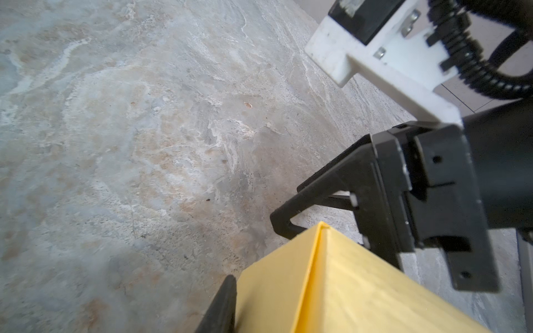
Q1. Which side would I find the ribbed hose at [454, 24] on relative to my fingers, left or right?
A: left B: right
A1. B

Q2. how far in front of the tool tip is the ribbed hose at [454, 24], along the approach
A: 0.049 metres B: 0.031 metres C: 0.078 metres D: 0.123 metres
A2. A

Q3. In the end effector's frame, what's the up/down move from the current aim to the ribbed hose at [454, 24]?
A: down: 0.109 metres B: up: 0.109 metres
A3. B

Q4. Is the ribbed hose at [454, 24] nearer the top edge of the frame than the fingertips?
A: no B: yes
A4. B

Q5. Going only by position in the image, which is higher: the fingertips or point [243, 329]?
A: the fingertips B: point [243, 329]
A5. A

